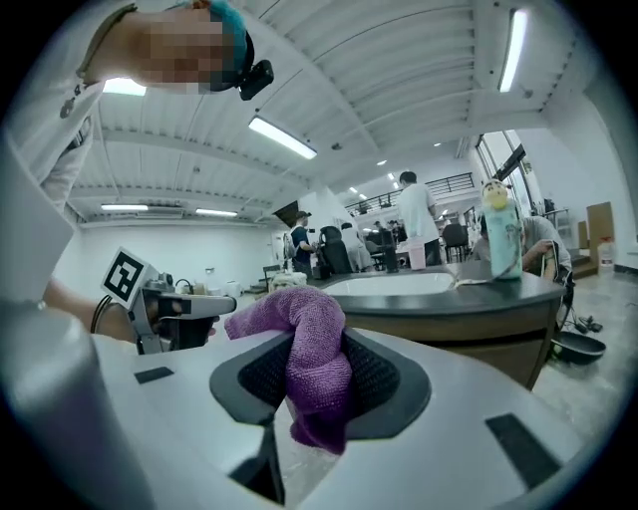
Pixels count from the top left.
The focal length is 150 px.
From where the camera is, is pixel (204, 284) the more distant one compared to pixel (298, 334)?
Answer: Yes.
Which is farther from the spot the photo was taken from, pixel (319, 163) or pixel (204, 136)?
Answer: Pixel (319, 163).
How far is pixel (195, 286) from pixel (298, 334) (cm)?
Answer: Roughly 474 cm.
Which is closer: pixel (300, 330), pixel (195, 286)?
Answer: Pixel (300, 330).
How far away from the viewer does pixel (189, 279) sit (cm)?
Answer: Roughly 361 cm.
